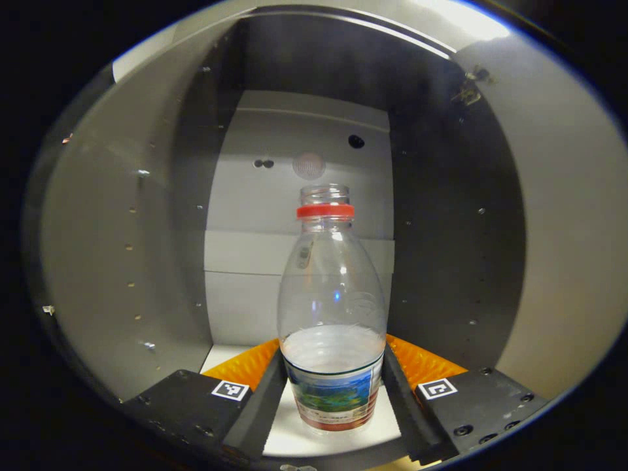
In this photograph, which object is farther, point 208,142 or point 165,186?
point 208,142

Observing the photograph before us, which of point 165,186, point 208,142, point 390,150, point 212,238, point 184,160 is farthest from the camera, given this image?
point 390,150

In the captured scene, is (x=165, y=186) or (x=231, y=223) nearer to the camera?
(x=165, y=186)

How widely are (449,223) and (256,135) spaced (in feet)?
1.291

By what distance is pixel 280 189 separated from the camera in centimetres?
36.8

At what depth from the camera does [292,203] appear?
1.207ft

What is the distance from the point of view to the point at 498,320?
5.77 inches

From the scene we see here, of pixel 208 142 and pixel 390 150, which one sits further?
pixel 390 150

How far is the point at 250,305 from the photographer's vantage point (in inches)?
13.49

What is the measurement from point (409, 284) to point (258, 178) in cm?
35.5

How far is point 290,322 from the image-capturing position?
99 mm

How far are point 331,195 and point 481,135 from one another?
9.75 inches

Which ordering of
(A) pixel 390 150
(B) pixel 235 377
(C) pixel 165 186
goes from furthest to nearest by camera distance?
(A) pixel 390 150
(C) pixel 165 186
(B) pixel 235 377

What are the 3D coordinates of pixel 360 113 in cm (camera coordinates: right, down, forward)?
(10.0, -32.4, 40.2)

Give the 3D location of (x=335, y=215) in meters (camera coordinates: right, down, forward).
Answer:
(0.011, -0.012, 0.105)

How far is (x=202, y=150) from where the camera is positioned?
10.31 inches

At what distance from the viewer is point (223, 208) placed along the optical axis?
0.350 metres

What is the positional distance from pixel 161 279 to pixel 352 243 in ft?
0.670

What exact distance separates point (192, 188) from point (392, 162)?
39.4cm

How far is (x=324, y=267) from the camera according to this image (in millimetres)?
99

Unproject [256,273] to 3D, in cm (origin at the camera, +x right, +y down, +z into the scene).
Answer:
(-10.1, 7.3, 34.6)

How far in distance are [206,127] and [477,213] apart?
1.324 feet

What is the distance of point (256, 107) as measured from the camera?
1.217 feet
